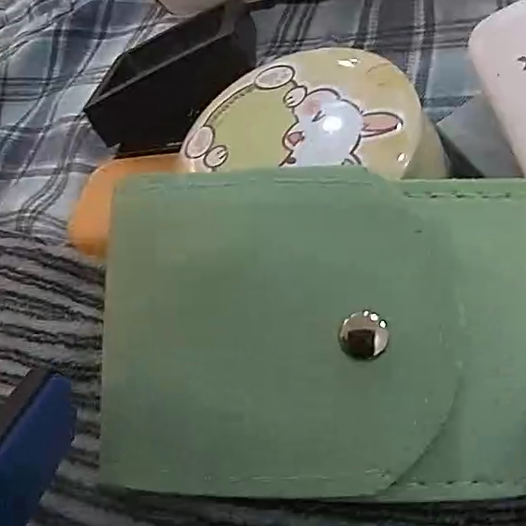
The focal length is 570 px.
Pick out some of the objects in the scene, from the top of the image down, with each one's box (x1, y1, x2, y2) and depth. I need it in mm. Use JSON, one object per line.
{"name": "round rabbit tin", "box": [181, 48, 447, 179], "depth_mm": 143}
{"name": "orange object", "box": [68, 152, 179, 257], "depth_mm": 202}

